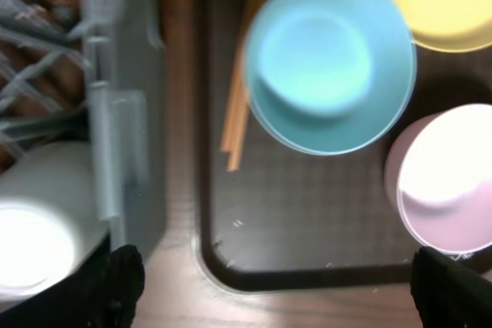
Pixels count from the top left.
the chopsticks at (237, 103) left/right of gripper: left
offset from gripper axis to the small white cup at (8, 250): left by 12.9 cm / down by 3.8 cm
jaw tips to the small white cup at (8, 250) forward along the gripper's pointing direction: 4.5 cm
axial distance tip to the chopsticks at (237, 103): 17.2 cm
